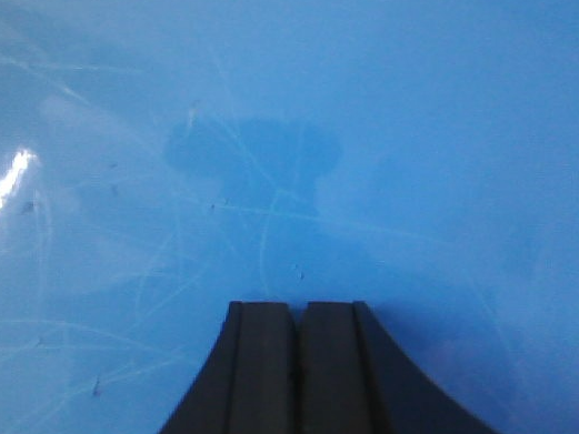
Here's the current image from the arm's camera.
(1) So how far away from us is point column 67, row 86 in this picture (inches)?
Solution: It's roughly 4.9 in from the lens.
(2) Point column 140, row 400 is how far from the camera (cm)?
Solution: Depth: 12.3 cm.
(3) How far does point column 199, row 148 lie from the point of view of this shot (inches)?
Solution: Somewhere near 4.9 in.
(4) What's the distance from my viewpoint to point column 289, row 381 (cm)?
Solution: I'd estimate 8.7 cm.
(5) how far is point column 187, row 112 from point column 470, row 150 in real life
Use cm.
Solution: I'd say 6.5 cm.
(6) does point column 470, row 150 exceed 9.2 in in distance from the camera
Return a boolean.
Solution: false
